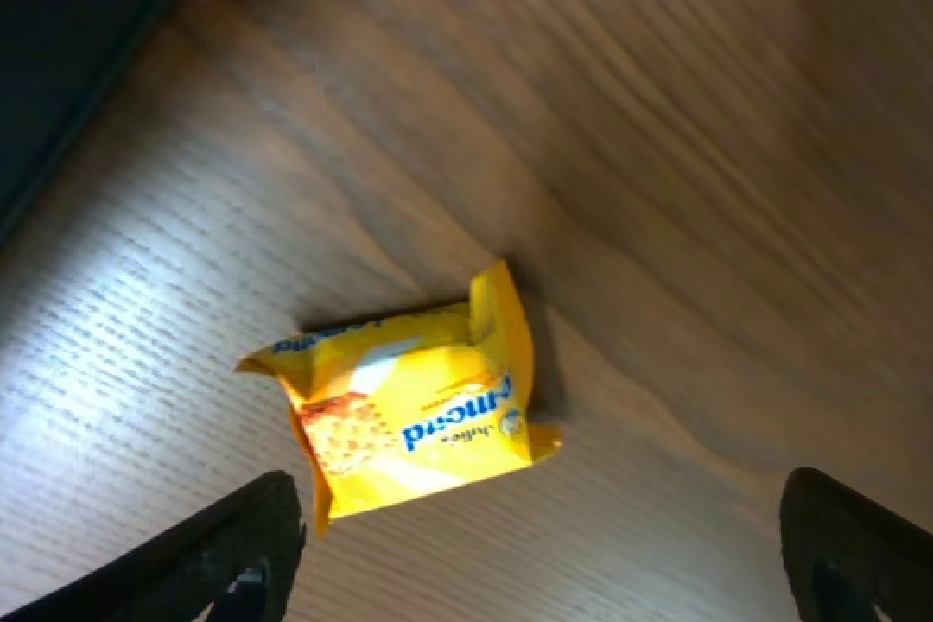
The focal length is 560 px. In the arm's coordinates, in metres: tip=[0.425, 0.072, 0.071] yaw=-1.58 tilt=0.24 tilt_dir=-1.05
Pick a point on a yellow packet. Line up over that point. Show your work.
Yellow packet: pixel (408, 386)
Going straight down, the gripper lands at: (488, 379)
Offset right in the picture: about -0.020 m
Offset up in the picture: about -0.001 m
Picture right, in the arm's axes = (cos(yaw), sin(yaw)) = (cos(-1.58), sin(-1.58)) = (-0.009, -1.000)
Picture up, in the arm's axes = (-sin(yaw), cos(yaw)) = (1.000, -0.009)
Move = offset right * picture right + offset up * picture up = -0.020 * (-0.009, -1.000) + (-0.001) * (1.000, -0.009) = (-0.001, 0.020) m
Target = tip + move = (0.425, 0.072) + (-0.001, 0.020) = (0.424, 0.092) m
Distance to move = sqrt((-0.001)^2 + 0.020^2) = 0.02002 m
Lined up before the move (within 0.02 m)? 0.02002 >= 0.02, so no
